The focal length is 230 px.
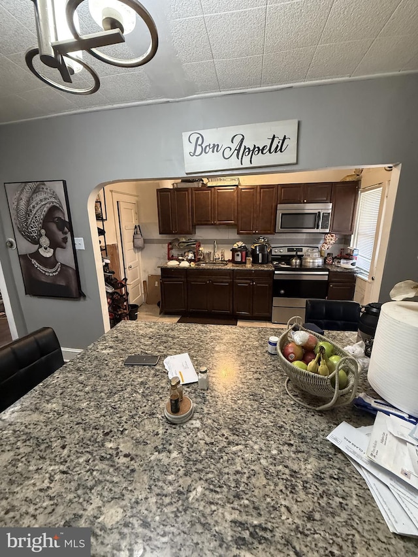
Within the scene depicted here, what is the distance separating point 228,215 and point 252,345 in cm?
286

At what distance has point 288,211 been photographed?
141 inches

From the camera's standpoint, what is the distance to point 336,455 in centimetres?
74

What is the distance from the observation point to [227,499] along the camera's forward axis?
62 cm

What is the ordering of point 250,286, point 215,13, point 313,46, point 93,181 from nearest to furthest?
point 215,13, point 313,46, point 93,181, point 250,286

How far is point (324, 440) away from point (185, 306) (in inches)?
128

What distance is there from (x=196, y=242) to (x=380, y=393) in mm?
3582

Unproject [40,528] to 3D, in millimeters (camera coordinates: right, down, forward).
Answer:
(-410, 610, 562)

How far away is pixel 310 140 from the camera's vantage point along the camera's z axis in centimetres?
188

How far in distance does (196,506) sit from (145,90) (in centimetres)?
248

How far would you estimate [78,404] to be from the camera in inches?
37.3

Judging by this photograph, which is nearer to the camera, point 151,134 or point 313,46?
point 313,46

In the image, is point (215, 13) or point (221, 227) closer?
point (215, 13)

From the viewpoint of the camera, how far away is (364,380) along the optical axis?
1066mm

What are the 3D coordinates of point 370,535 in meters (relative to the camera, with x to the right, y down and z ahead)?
(0.39, 0.61, 0.55)

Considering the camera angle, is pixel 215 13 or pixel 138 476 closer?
pixel 138 476

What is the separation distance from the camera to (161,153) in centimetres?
211

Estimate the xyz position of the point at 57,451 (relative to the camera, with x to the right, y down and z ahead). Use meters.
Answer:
(-0.50, 0.57, 0.75)

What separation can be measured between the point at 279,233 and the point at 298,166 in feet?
6.69

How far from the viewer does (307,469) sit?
70cm

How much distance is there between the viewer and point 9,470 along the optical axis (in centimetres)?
70

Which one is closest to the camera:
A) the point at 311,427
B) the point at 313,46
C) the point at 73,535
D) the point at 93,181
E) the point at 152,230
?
the point at 73,535

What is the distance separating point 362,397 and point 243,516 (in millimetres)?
624
